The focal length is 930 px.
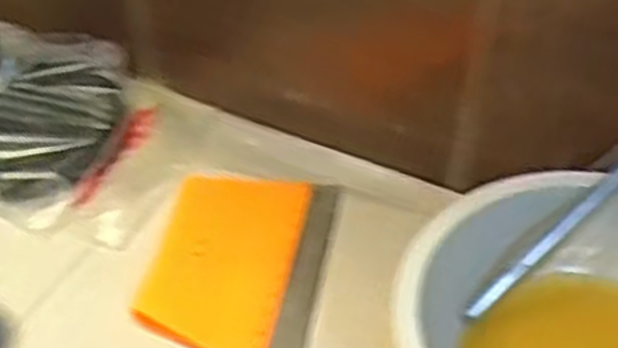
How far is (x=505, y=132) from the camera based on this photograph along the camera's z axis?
0.701 m

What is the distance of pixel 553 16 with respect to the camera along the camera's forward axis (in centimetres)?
64.7

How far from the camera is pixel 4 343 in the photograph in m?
0.651

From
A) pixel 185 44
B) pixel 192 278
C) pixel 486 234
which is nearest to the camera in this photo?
pixel 486 234

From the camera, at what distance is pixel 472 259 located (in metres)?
0.621

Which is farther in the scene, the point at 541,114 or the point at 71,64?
the point at 71,64

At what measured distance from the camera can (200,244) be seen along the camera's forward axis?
2.315 ft

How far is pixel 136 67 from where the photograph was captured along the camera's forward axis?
0.866m

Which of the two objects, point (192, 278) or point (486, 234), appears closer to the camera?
point (486, 234)

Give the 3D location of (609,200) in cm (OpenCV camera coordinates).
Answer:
(21.0, 1.9, 65.7)

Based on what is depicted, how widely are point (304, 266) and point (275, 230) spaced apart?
40 mm

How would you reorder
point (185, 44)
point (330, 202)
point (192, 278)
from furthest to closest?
point (185, 44) > point (330, 202) > point (192, 278)

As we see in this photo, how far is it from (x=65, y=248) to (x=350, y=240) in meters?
0.223

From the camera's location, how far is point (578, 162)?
679mm

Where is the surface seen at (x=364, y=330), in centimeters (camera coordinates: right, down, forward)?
(4.0, 11.3, 66.8)

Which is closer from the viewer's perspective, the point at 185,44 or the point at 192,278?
the point at 192,278

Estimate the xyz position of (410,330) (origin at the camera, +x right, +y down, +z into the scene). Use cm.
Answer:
(6.2, 9.4, 56.0)

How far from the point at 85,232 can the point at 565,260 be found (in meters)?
0.365

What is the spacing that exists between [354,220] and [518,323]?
180 mm

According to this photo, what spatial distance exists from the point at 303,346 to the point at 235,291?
0.217 feet

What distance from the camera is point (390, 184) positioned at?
82.2 centimetres

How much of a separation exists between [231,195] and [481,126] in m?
0.204

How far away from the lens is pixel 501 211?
0.621 metres
